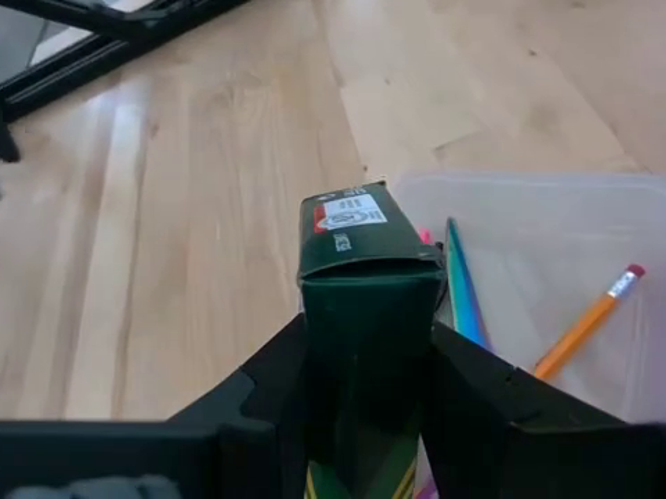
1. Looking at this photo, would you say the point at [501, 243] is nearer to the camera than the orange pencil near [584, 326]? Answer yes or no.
No
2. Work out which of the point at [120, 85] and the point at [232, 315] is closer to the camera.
The point at [232, 315]
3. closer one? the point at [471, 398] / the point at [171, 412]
The point at [471, 398]
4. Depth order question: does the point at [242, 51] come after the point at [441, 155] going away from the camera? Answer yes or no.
Yes
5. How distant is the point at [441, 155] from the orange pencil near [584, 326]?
Approximately 14 cm
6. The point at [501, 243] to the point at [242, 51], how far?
Approximately 33 cm
